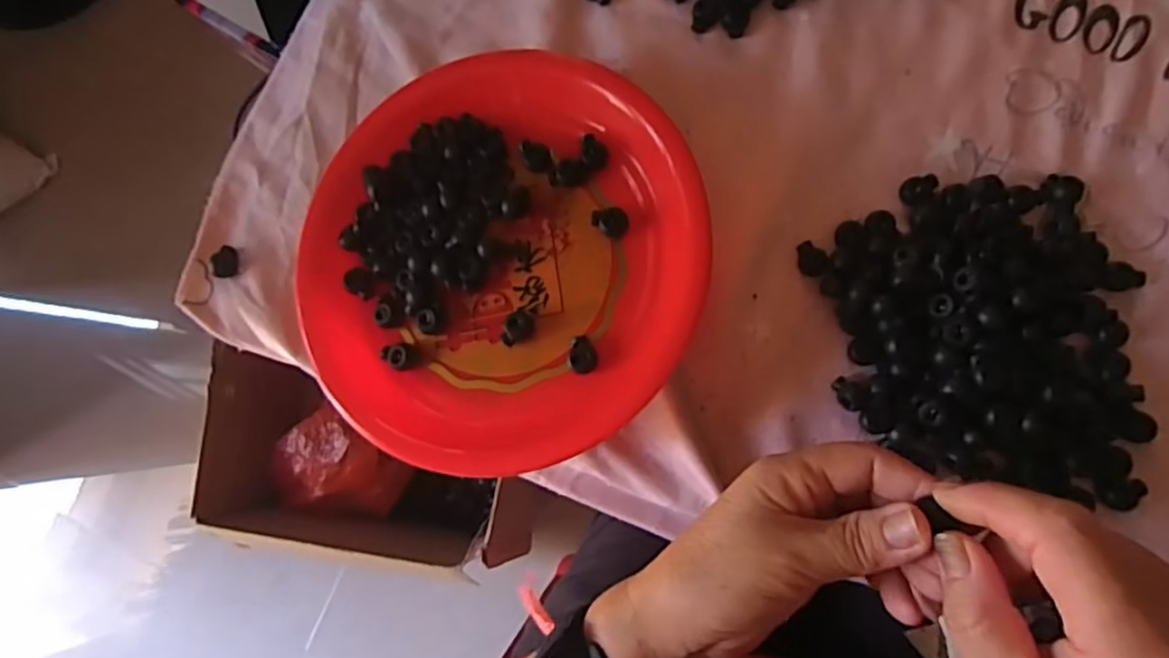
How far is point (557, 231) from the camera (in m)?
0.39
